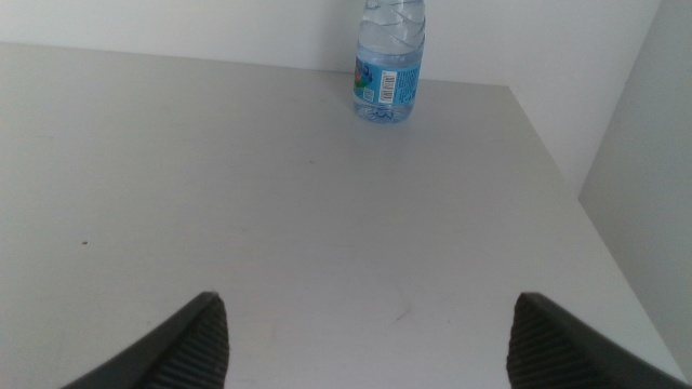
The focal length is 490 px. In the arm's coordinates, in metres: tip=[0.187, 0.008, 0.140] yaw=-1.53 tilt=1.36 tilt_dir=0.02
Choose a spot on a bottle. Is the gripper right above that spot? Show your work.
Bottle: pixel (393, 25)
Where the gripper would land: below the picture
Offset right in the picture ~ 0.040 m
Offset up in the picture ~ 0.395 m
Picture right, in the arm's axes = (cos(yaw), sin(yaw)) = (cos(-1.53), sin(-1.53)) = (0.041, -0.999)
Picture up, in the arm's axes = (-sin(yaw), cos(yaw)) = (0.999, 0.041)
Move = offset right * picture right + offset up * picture up = 0.040 * (0.041, -0.999) + 0.395 * (0.999, 0.041) = (0.396, -0.024) m
Target = tip + move = (0.187, 0.008) + (0.396, -0.024) = (0.583, -0.016) m
Length of the move = sqrt(0.396**2 + (-0.024)**2) = 0.397 m
Lined up (within 0.02 m)? 0.397 >= 0.02, so no
